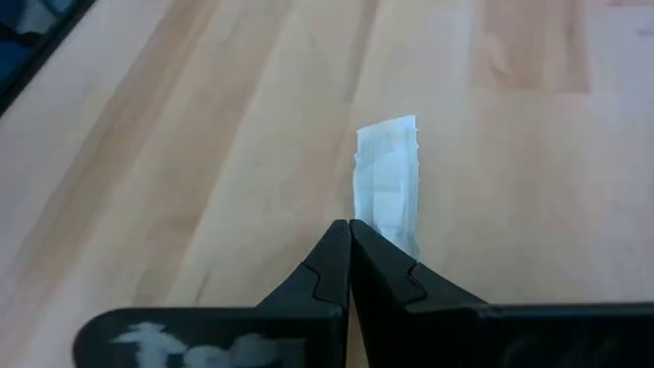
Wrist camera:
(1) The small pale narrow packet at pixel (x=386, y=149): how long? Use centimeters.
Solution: I'd put the small pale narrow packet at pixel (x=386, y=149) at 3.3 cm.
